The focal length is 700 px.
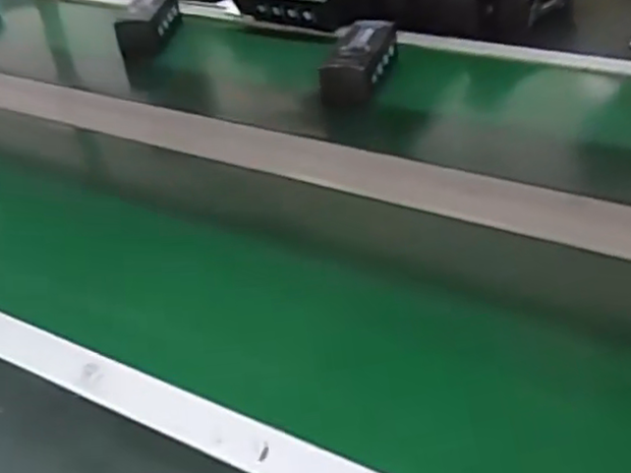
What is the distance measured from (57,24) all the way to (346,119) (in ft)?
2.76

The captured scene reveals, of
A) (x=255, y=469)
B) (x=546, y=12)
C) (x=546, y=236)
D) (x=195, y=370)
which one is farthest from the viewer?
(x=546, y=12)

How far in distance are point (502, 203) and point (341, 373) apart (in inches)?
10.26

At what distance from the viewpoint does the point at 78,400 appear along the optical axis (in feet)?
1.85

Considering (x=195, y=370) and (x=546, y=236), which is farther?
(x=195, y=370)

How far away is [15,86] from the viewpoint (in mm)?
1165

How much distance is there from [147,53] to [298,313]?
559 mm

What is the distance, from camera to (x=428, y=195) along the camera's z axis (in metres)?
0.76

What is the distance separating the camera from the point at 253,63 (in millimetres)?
1451

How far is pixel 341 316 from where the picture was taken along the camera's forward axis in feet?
2.60

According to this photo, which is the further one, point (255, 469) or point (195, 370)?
point (195, 370)

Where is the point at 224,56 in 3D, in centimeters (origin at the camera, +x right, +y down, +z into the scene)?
(-18.8, -37.4, 146.7)

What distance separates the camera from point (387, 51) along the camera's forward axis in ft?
3.15

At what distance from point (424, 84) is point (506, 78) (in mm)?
131

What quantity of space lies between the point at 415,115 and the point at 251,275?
497 mm

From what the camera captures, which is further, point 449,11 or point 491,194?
point 449,11

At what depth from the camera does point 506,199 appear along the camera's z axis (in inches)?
28.61

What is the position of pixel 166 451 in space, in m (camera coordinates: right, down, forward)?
(-0.110, 0.159, 0.519)

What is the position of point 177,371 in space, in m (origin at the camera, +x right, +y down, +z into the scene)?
(-0.153, 0.151, 0.784)

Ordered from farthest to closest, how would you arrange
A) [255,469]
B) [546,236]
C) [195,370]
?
[195,370]
[546,236]
[255,469]

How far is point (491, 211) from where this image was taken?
727 millimetres

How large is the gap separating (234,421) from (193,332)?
0.28m

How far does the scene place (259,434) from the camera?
1.687ft
